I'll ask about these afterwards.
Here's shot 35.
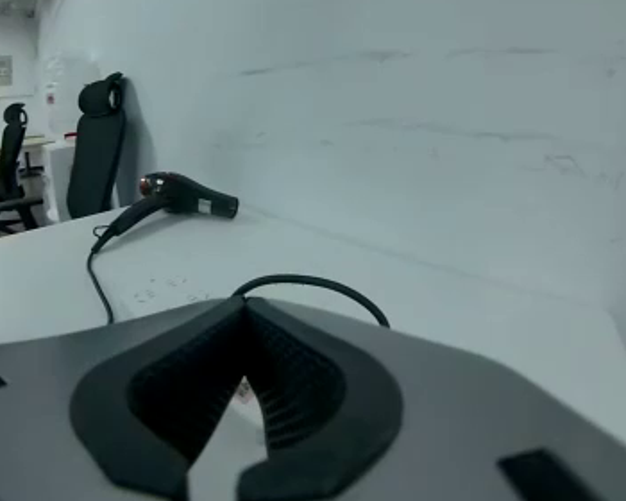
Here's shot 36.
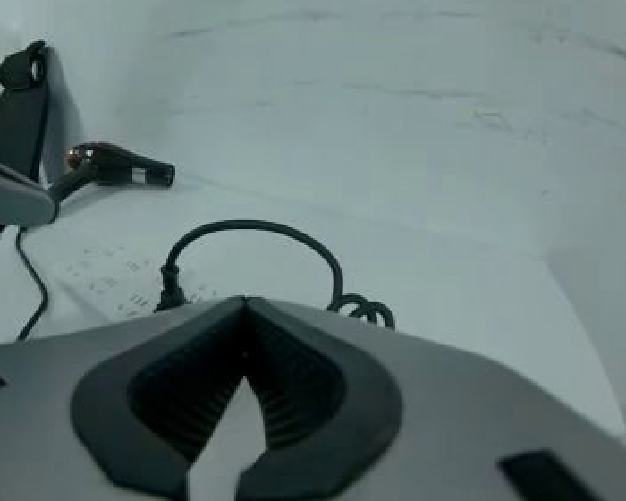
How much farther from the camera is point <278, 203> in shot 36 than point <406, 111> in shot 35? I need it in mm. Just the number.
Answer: 110
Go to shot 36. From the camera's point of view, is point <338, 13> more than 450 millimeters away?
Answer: nope
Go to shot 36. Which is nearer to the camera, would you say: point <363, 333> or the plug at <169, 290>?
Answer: point <363, 333>
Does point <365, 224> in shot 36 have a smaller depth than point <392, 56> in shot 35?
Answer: nope
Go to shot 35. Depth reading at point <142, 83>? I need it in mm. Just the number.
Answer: 684
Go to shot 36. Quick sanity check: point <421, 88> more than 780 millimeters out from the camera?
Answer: nope
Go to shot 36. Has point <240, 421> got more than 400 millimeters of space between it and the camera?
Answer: nope
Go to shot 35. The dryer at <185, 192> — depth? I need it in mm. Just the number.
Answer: 509
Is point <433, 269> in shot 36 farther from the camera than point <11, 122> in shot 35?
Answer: nope
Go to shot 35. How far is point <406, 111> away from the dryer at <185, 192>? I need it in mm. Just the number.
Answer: 440
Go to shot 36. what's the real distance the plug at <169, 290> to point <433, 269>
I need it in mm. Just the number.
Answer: 307
